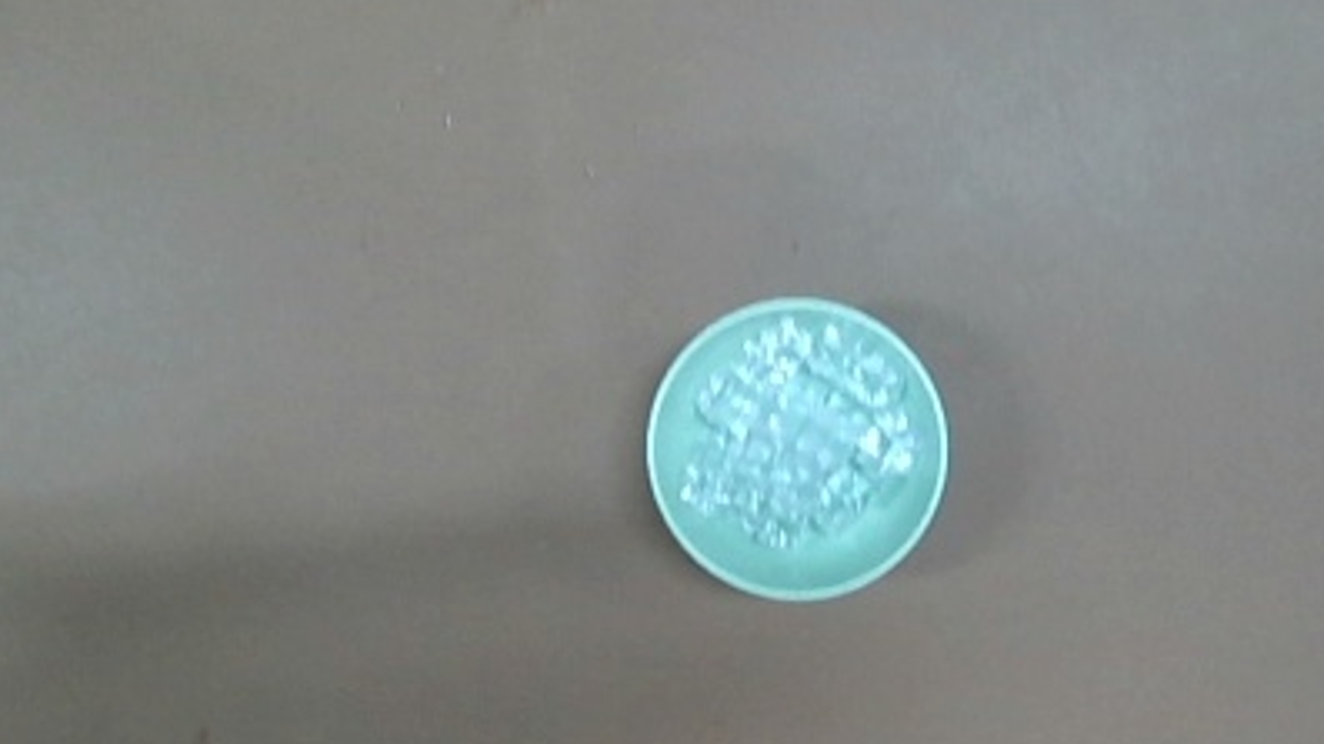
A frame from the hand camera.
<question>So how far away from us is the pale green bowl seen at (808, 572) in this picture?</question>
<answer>60.3 cm</answer>
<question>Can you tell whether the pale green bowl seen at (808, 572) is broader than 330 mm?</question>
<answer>No</answer>
